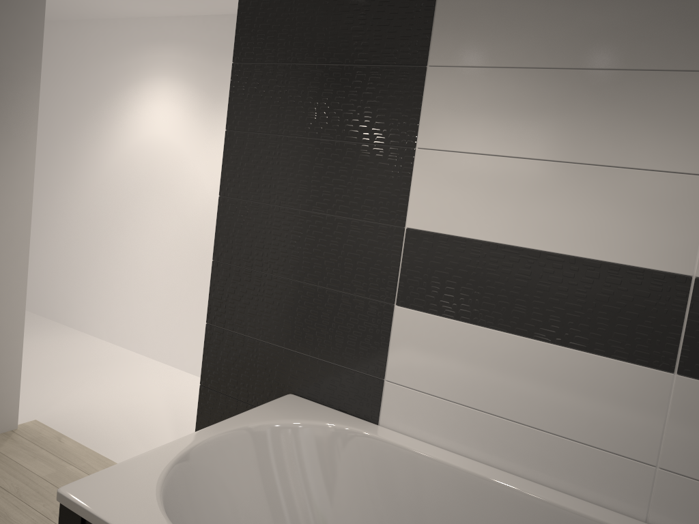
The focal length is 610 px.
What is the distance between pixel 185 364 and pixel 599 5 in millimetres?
3625

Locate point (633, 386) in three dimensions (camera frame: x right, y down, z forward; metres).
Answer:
(0.83, 0.42, 1.77)

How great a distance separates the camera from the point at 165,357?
451cm

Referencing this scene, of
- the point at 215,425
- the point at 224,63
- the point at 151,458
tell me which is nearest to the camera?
the point at 151,458

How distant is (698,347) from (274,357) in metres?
1.50

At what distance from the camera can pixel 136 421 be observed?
138 inches

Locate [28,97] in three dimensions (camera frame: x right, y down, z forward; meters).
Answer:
(-1.59, -0.72, 3.00)

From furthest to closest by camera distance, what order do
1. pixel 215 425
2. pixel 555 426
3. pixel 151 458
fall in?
pixel 215 425 > pixel 555 426 > pixel 151 458

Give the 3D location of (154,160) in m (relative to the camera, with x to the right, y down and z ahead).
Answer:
(-1.45, -0.61, 4.51)

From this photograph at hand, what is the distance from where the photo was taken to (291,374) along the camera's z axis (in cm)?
241

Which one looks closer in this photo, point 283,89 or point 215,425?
point 215,425

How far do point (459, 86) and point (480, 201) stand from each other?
0.39 m

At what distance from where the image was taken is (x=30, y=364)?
4.17 metres

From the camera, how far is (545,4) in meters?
1.86

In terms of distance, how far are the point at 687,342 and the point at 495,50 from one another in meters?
1.05

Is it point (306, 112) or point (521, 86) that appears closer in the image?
point (521, 86)

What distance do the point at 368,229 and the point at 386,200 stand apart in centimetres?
13

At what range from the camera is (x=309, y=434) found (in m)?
2.15

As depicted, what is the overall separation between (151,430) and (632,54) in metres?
3.03

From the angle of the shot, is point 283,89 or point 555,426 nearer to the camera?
point 555,426

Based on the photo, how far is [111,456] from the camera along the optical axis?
3084 millimetres

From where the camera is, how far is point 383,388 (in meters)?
2.21

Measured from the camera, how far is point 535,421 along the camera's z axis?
6.29 feet
